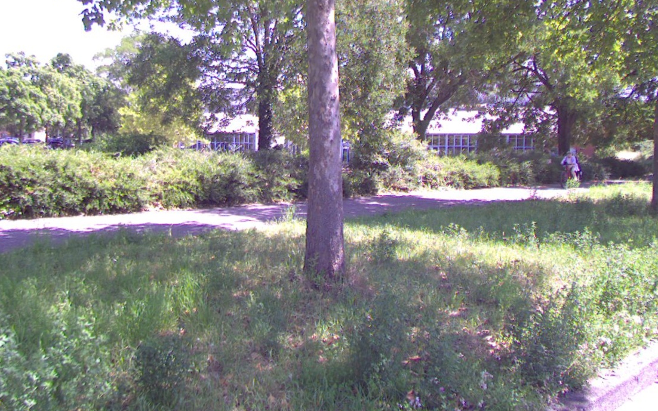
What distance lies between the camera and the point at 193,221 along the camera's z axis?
10987mm

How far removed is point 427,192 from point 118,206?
36.3 ft

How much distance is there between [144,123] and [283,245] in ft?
135

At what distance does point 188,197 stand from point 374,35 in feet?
22.8

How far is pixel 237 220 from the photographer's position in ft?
37.9

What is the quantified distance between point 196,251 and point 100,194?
5.25m

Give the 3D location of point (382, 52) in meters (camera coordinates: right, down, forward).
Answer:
(1.61, -4.48, 18.08)

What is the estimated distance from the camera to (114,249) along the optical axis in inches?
288

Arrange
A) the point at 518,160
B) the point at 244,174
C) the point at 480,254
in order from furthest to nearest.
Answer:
the point at 518,160 → the point at 244,174 → the point at 480,254

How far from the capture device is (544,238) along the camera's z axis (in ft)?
30.2

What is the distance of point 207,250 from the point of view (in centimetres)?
750

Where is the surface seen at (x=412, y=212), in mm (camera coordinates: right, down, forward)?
(1725, 125, 12768)

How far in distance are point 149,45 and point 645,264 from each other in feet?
65.2

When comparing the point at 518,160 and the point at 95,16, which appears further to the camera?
the point at 518,160

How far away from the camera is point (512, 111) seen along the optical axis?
1678 inches

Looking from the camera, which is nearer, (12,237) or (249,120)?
(12,237)

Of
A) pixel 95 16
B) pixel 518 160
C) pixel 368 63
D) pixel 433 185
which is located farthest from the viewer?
pixel 518 160

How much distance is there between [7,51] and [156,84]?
47.0 meters

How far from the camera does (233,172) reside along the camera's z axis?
47.1 ft

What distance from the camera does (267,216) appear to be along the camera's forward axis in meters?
12.4

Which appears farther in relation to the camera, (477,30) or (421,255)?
(477,30)

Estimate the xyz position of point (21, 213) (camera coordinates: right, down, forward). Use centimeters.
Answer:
(-580, 16, 1066)

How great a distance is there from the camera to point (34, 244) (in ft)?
23.4
